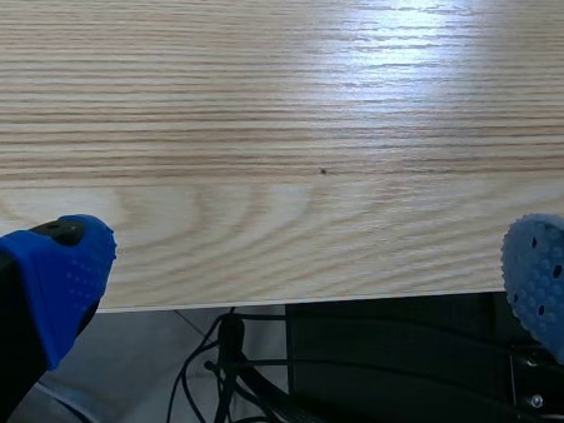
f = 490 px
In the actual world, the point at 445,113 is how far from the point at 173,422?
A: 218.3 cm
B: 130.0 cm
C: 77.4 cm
C
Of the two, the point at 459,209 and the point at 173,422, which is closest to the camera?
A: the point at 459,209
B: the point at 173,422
A
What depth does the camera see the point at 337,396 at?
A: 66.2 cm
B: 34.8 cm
B
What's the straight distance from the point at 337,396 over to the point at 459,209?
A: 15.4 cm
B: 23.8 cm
B
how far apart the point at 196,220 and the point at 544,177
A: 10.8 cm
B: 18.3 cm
A
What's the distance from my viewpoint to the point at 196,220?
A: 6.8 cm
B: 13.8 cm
B
